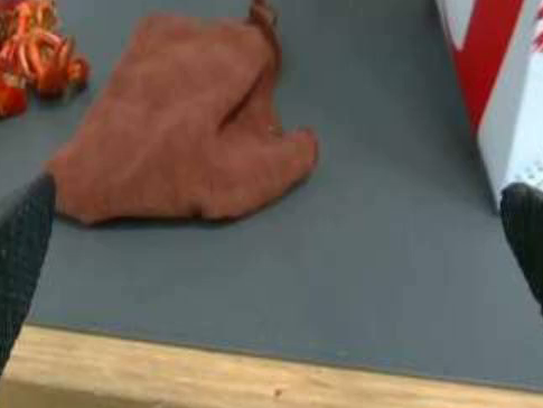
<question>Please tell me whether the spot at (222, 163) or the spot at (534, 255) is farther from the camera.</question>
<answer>spot at (222, 163)</answer>
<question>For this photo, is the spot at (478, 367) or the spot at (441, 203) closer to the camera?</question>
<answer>spot at (478, 367)</answer>
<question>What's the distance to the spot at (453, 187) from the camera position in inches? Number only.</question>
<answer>12.1</answer>
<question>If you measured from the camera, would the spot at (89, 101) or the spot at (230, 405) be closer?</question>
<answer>spot at (230, 405)</answer>
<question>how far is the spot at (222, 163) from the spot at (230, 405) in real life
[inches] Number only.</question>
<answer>4.1</answer>
